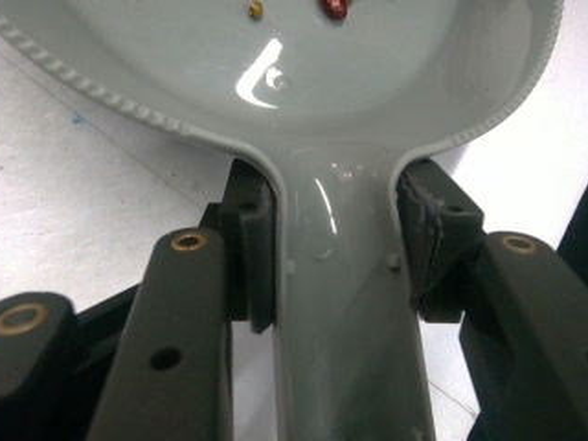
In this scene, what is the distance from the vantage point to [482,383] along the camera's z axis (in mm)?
72

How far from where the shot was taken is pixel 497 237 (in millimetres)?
76

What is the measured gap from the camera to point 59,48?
84mm

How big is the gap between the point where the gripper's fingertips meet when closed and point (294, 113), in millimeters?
30

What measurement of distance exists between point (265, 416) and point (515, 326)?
0.080m

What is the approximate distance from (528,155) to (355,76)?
8.1 centimetres

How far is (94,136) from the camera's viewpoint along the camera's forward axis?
0.371 ft

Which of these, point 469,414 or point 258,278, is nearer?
point 258,278

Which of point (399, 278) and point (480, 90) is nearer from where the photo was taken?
point (399, 278)

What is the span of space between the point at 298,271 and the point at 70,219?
0.217 feet

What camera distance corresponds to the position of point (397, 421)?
2.95 inches

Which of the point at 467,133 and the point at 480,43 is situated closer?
the point at 467,133

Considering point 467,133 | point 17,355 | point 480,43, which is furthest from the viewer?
point 480,43

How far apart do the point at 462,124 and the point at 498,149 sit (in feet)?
0.184

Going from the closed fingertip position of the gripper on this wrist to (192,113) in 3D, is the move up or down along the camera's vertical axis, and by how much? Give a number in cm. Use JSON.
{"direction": "up", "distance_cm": 2.2}

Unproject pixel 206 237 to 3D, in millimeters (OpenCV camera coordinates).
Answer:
(-16, 3, 76)

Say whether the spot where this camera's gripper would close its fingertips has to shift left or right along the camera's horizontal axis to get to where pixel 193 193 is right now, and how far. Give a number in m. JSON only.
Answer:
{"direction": "left", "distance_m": 0.037}

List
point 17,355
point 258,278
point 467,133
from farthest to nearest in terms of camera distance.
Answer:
point 467,133 → point 258,278 → point 17,355

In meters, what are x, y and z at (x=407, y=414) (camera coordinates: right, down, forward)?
(0.022, 0.037, 0.076)

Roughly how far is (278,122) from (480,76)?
6.4 cm

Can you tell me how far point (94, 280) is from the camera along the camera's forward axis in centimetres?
10.8

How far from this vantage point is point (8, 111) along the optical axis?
0.108 metres

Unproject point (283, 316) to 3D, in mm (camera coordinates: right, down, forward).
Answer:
(-2, 20, 84)

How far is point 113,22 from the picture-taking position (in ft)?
0.346

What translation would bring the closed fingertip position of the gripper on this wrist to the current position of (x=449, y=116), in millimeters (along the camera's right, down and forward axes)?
(36, -24, 3)

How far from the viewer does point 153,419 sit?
0.142 feet

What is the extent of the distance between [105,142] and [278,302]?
70 mm
